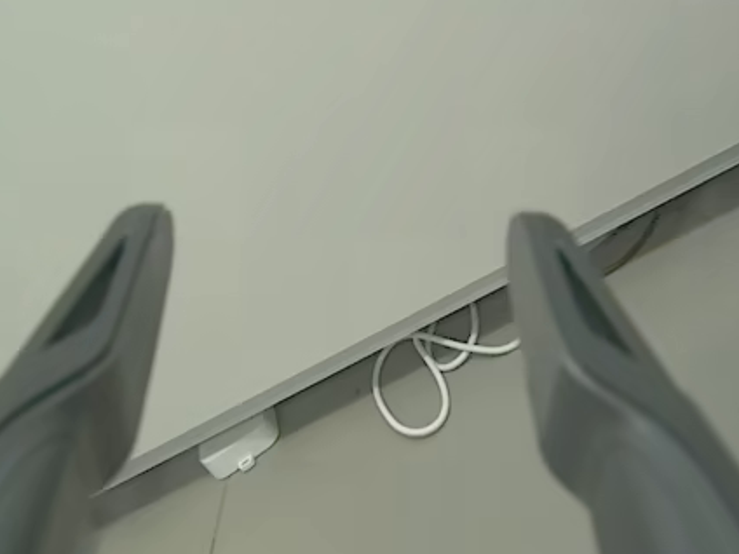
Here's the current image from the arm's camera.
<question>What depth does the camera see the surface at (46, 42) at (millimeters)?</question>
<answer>697 mm</answer>
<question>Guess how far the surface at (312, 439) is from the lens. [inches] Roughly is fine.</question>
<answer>38 in</answer>
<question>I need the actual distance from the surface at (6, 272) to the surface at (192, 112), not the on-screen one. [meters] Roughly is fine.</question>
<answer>0.26 m</answer>
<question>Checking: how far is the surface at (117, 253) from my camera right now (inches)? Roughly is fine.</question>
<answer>4 in</answer>
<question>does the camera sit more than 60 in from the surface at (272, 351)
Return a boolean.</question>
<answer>False</answer>
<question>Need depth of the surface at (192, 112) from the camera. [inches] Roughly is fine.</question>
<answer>29 in</answer>
